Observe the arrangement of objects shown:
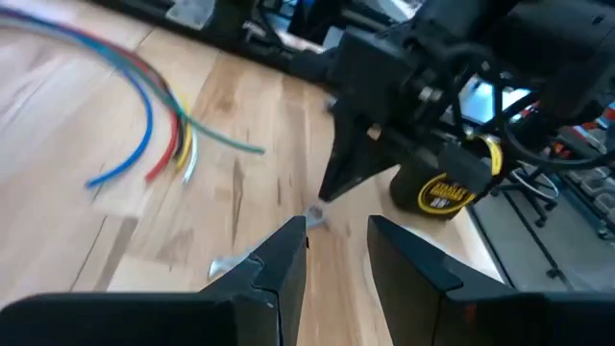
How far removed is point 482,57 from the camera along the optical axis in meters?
0.208

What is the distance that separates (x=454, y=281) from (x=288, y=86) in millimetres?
428

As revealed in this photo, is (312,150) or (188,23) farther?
(188,23)

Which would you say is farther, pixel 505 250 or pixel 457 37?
pixel 505 250

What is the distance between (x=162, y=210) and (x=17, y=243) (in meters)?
0.083

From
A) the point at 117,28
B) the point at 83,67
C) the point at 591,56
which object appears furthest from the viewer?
the point at 117,28

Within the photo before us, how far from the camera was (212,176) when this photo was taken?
28.0 cm

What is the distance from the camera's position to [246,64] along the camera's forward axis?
45.5 centimetres

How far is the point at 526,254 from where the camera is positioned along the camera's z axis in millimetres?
1892

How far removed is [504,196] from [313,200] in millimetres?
2503

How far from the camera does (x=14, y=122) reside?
0.787 ft

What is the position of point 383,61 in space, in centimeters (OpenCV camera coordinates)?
(4.3, -6.7, 18.0)

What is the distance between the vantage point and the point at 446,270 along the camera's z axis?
67mm

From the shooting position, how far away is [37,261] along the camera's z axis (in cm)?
18.1

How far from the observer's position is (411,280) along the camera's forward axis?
0.071m

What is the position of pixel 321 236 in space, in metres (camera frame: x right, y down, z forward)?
(0.010, 0.055, 0.280)

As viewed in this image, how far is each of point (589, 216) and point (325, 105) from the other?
126.48 inches
